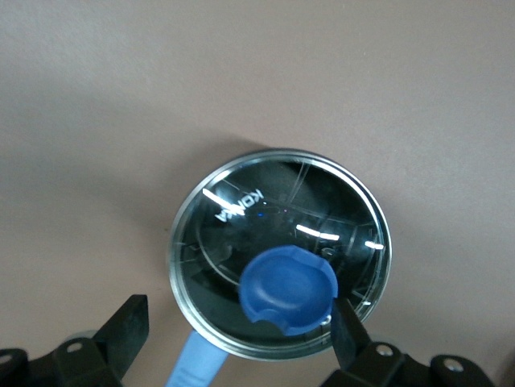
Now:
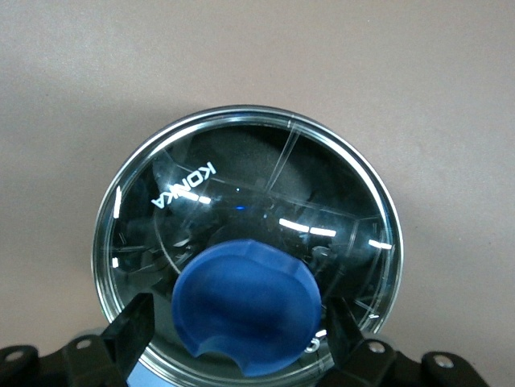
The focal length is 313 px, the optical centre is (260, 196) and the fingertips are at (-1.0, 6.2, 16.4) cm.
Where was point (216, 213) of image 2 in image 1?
[261, 225]
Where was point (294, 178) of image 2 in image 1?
[308, 194]
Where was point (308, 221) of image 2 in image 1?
[319, 228]
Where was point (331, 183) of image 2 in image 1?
[335, 198]
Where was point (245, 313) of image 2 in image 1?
[288, 294]
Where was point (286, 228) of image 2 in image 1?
[303, 233]
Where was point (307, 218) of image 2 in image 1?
[318, 226]
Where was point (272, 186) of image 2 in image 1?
[292, 200]
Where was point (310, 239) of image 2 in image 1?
[320, 242]
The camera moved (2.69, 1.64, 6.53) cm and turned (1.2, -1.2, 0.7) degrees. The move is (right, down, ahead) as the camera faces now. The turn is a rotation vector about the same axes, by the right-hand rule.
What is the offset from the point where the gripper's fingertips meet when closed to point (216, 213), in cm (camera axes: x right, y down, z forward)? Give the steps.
In image 1: (261, 225)
Lens distortion: small
Without the rotation = (261, 225) rotated by (-1.2, 1.2, -0.7) degrees = (268, 232)
Disparity in x = 268 - 216 = 52 px
Pixels from centre = 268 - 260 = 8 px
Depth = (focal length * move right - pixels from centre * move ahead) / disparity = (313 * 2.69 - 8 * 6.53) / 52 = (841.97 - 52.24) / 52 = 789.73 / 52 = 15.2 cm
Right of the camera = (x - centre x) * depth / focal length = (216 - 260) * 15.2 / 313 = -2.1 cm
Down from the camera = (y - centre y) * depth / focal length = (213 - 196) * 15.2 / 313 = 0.8 cm
From the fingertips = (right, down, depth) - fingertips = (-2.1, 0.8, 15.2) - (-1.0, 6.2, 16.4) = (-1.1, -5.4, -1.2) cm
Between the fingers? no
